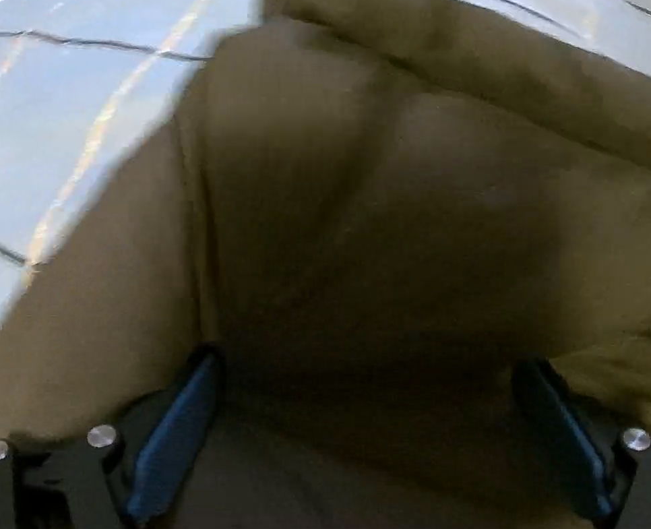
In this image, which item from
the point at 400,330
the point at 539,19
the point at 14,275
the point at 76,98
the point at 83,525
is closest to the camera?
the point at 83,525

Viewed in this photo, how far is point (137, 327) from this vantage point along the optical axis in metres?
0.112

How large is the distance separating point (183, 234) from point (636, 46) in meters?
0.441

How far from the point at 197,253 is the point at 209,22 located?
0.669 feet

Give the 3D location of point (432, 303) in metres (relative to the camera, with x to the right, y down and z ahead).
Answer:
(0.031, 0.011, 0.115)

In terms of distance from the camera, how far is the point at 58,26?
245 millimetres

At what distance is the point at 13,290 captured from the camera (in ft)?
0.604

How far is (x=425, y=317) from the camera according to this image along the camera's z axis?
4.57 inches

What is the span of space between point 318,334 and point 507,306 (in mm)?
56

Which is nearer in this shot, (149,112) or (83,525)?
(83,525)

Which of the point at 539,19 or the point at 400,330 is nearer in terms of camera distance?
the point at 400,330

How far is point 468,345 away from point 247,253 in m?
0.072

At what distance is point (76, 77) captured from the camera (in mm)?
227

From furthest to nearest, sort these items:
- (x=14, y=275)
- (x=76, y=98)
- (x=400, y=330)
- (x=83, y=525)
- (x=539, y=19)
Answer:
(x=539, y=19) → (x=76, y=98) → (x=14, y=275) → (x=400, y=330) → (x=83, y=525)

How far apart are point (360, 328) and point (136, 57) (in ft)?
0.779

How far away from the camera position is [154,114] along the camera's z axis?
0.716 feet

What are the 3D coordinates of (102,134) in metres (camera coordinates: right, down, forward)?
(-0.136, -0.075, 0.213)

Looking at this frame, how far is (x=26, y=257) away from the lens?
0.623ft

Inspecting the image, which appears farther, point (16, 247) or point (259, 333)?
point (16, 247)

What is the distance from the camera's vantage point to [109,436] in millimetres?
76

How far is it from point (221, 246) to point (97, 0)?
29.4 centimetres

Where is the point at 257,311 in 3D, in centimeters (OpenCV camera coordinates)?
(-2.1, 1.5, 12.7)

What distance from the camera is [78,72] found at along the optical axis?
229mm
